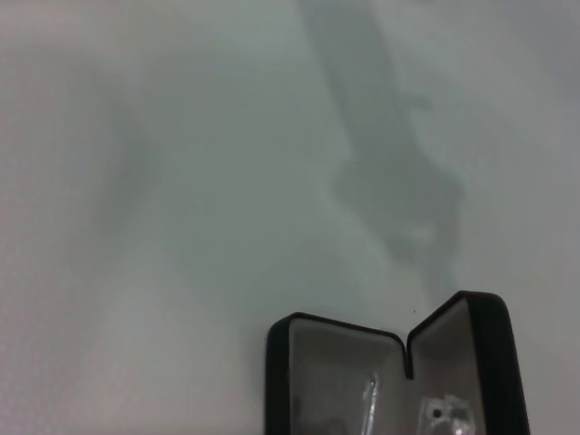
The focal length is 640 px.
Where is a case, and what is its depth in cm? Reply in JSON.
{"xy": [351, 394], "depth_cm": 26.9}
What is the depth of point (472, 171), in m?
0.41
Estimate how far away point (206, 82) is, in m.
0.31
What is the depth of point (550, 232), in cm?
43.3
